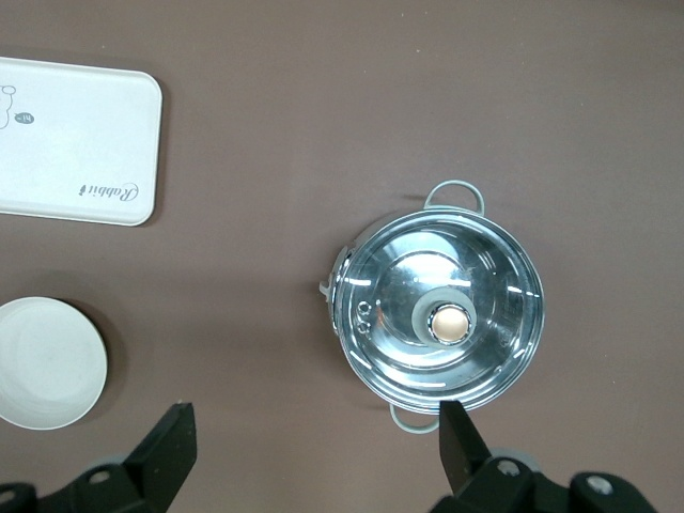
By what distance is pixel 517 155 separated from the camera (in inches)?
23.36

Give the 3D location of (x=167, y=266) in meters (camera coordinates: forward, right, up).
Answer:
(0.612, -0.263, -0.013)

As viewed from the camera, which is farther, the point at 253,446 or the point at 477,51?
the point at 253,446

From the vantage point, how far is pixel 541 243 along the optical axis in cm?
60.1

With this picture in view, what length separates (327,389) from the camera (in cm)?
62.0

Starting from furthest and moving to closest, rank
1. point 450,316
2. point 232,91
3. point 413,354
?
point 232,91, point 413,354, point 450,316

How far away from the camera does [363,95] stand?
591mm

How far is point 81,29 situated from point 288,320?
516 mm

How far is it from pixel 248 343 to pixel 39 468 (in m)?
0.384

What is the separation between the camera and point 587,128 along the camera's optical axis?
58.9cm

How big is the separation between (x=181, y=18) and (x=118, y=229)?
318mm

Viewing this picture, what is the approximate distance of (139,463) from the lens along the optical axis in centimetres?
11.3

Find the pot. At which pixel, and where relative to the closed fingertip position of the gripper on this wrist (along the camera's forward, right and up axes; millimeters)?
(439, 322), offset (257, 107, -5)

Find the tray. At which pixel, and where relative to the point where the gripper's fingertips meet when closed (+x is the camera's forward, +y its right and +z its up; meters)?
(75, 156), offset (0.436, -0.383, 0.209)

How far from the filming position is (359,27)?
0.586 metres

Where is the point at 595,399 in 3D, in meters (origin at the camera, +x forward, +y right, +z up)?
(0.614, 0.376, -0.211)

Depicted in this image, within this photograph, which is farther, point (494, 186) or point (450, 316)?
point (494, 186)

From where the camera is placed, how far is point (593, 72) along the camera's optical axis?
0.584m

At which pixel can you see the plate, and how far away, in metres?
(45, 363), 0.618 metres

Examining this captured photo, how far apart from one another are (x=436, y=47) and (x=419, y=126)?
11.4cm
